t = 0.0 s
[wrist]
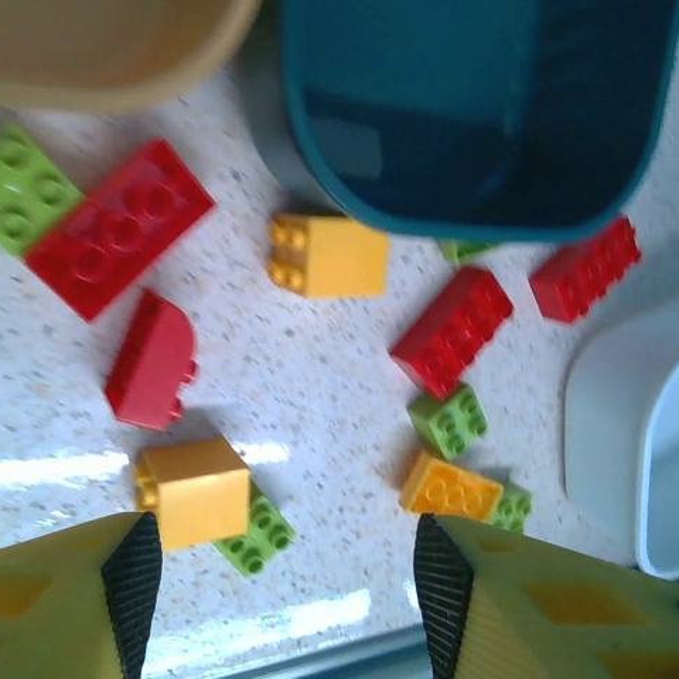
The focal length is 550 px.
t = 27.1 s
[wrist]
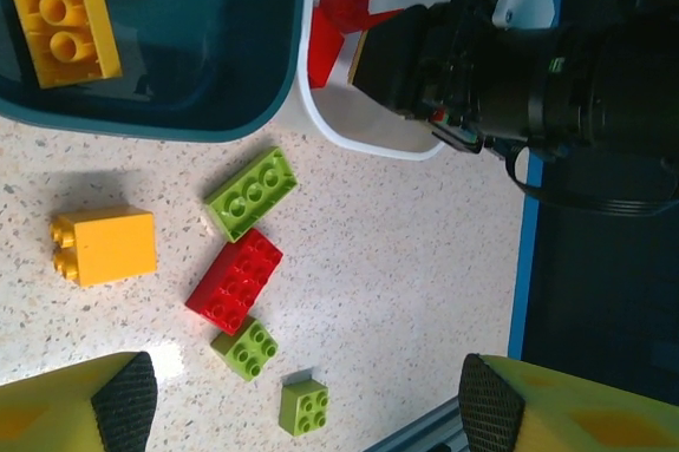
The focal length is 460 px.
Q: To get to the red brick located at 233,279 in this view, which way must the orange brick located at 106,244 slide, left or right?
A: Right.
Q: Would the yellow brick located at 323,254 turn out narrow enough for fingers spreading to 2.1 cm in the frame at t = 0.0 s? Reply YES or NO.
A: NO.
